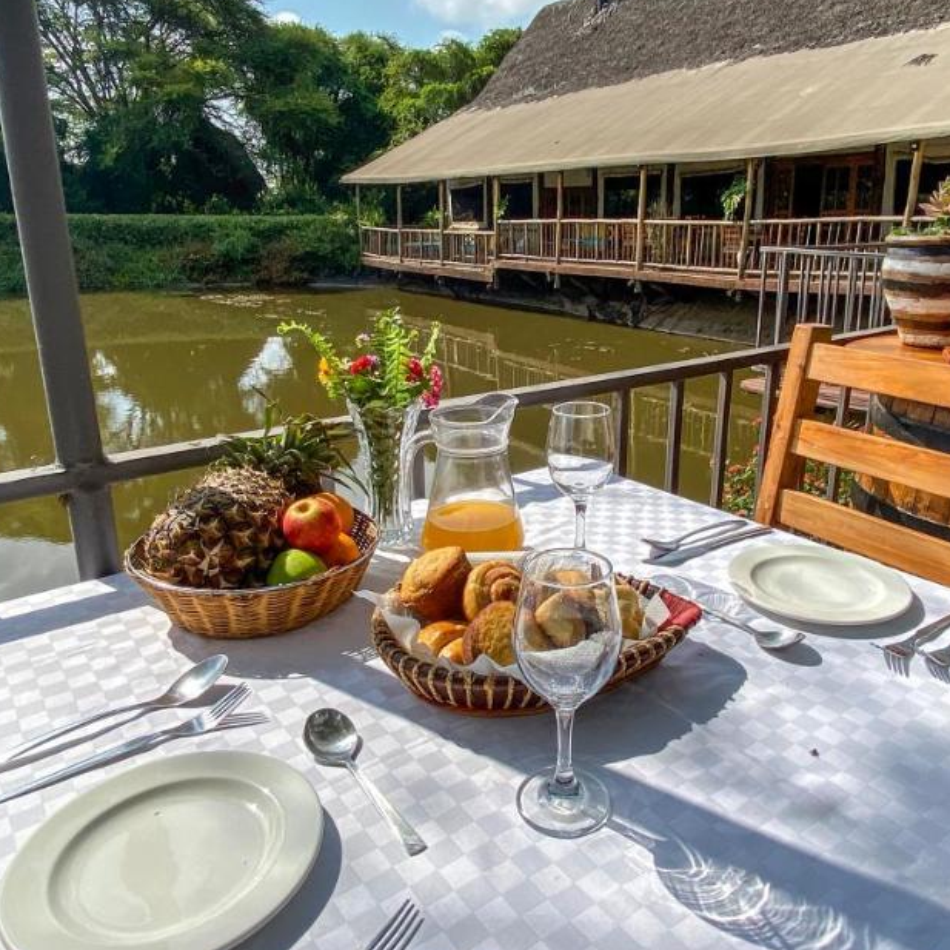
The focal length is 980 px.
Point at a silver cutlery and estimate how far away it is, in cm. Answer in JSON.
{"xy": [150, 741], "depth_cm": 65.9}
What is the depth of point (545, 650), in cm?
57.6
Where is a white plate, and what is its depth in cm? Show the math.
Location: (160, 869)
Endpoints: (5, 939), (314, 796)
Size in pixels = √((314 − 5)² + (939 − 796)²) = 340 px
Real size ≈ 19.0 cm
Distance from the camera = focal length × real size / size in pixels = 980 × 19.0 / 340 = 54.8 cm
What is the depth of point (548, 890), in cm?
54.5
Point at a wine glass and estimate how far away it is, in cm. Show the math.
Location: (565, 673)
Endpoints: (565, 832), (568, 548)
Size in pixels = √((568 − 565)² + (832 − 548)²) = 284 px
Real size ≈ 16.8 cm
Distance from the camera = focal length × real size / size in pixels = 980 × 16.8 / 284 = 58.0 cm
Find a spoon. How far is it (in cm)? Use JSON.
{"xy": [163, 699], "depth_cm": 70.7}
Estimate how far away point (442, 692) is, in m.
0.678
